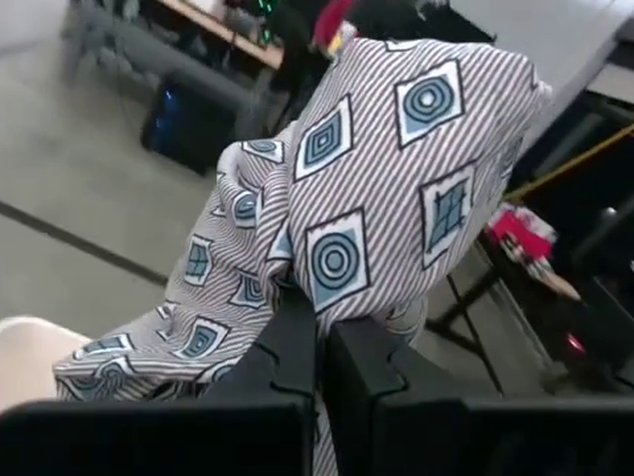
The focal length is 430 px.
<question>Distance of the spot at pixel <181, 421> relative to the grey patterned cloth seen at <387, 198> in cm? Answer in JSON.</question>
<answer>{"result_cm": 7.0}</answer>
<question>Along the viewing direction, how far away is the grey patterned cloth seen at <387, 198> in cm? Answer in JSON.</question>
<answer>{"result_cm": 9.4}</answer>
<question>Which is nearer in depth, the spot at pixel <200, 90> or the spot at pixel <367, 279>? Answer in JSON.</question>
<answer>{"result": "spot at pixel <367, 279>"}</answer>
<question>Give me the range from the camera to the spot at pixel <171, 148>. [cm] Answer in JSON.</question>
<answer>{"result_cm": 268.7}</answer>
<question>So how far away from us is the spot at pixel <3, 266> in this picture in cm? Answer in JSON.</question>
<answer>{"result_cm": 147.5}</answer>
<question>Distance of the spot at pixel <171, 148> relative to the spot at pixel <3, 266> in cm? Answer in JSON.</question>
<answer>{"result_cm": 140.6}</answer>
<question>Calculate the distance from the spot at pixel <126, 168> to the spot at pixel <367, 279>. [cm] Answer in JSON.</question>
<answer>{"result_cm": 253.2}</answer>
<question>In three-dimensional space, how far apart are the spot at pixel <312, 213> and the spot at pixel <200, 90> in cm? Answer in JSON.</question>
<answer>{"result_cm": 269.8}</answer>
